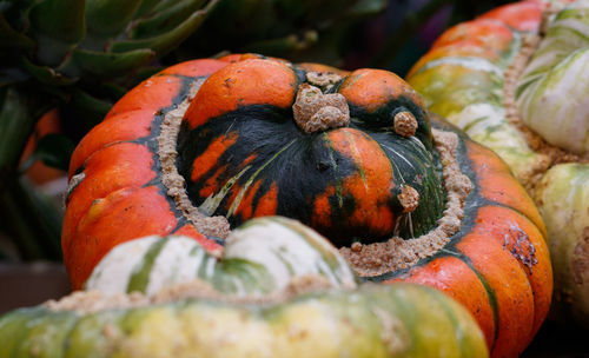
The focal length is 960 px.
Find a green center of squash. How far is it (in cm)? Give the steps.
Pixel: (308, 168)
Edge pixels: (164, 161), (439, 178)
Apparent span = sqrt((439 - 164)^2 + (178 - 161)^2) = 276 px
True span: about 12.5 cm
Distance from the camera = focal length * true span / apparent span = 960 * 12.5 / 276 = 43.5 cm
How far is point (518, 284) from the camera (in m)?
0.44
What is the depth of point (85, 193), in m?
0.44
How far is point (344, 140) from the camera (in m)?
0.43
